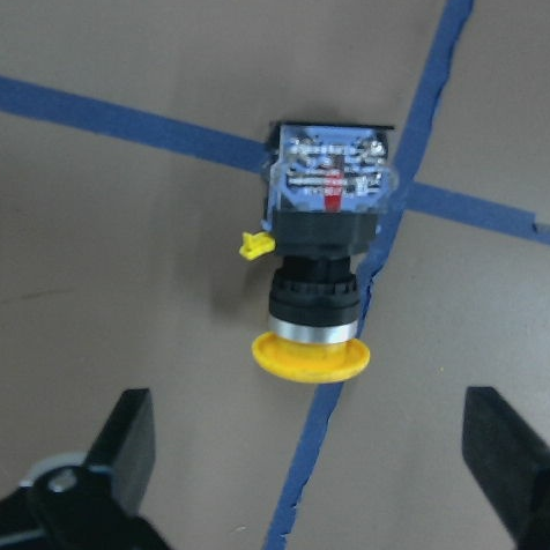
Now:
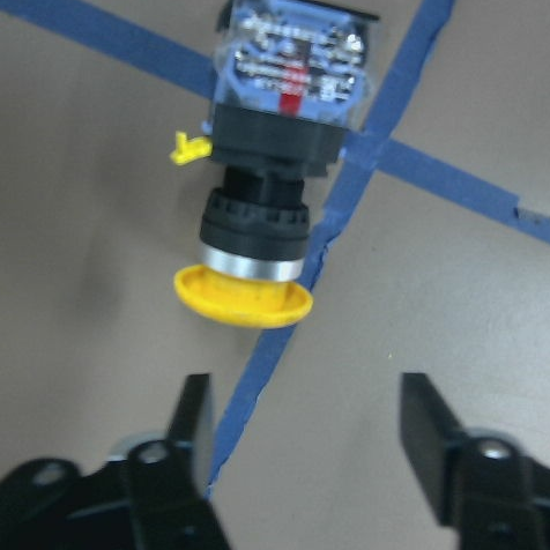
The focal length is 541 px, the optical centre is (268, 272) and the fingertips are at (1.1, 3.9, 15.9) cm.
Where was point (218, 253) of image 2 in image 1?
[288, 325]
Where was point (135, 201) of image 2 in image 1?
[211, 283]
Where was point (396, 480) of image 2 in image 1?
[459, 483]
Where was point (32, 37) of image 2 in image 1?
[115, 148]
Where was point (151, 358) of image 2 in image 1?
[233, 411]
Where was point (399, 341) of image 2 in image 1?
[448, 354]
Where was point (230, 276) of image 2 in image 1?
[299, 342]
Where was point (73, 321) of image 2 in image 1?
[167, 387]
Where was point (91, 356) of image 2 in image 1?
[184, 415]
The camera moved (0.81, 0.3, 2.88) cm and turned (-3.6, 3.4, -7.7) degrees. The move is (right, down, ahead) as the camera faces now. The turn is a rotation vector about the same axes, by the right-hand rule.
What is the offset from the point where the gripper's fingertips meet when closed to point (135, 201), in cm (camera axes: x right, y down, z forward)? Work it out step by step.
Match in image 1: (211, 283)
Lens distortion: small
Without the rotation = (211, 283) rotated by (3.6, -3.4, 7.7) degrees = (180, 239)
Disparity in x = 180 − 135 = 45 px
Pixels from centre = 180 − 268 = -88 px
Depth = (focal length × move right − pixels from centre × move ahead) ÷ disparity = (541 × 0.81 − (-88) × 2.88) ÷ 45 = (438.21 − (-253.44)) ÷ 45 = 691.65 ÷ 45 = 15.4 cm
Right of the camera = (x − centre x) × depth ÷ focal length = (135 − 268) × 15.4 ÷ 541 = -3.8 cm
Down from the camera = (y − centre y) × depth ÷ focal length = (201 − 272) × 15.4 ÷ 541 = -2.0 cm
Offset = (right, down, depth) − fingertips = (-3.8, -2.0, 15.4) − (1.1, 3.9, 15.9) = (-4.9, -5.9, -0.5) cm
If I closed now, would that point be between the fingertips? no
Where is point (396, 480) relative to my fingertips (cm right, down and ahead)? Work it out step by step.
Match in image 1: (459, 483)
Lens distortion: small
Without the rotation = (459, 483) rotated by (3.6, -3.4, 7.7) degrees = (393, 462)
Disparity in y = 462 − 480 = -18 px
Pixels from centre = 462 − 272 = 190 px
Depth = (focal length × move down − pixels from centre × move ahead) ÷ disparity = (541 × 0.3 − 190 × 2.88) ÷ (-18) = (162.3 − 547.2) ÷ (-18) = -384.9 ÷ (-18) = 21.4 cm
Right of the camera = (x − centre x) × depth ÷ focal length = (396 − 268) × 21.4 ÷ 541 = 5.1 cm
Down from the camera = (y − centre y) × depth ÷ focal length = (480 − 272) × 21.4 ÷ 541 = 8.2 cm
Offset = (right, down, depth) − fingertips = (5.1, 8.2, 21.4) − (1.1, 3.9, 15.9) = (4.0, 4.3, 5.5) cm
If I closed now, would that point be between the fingertips? no
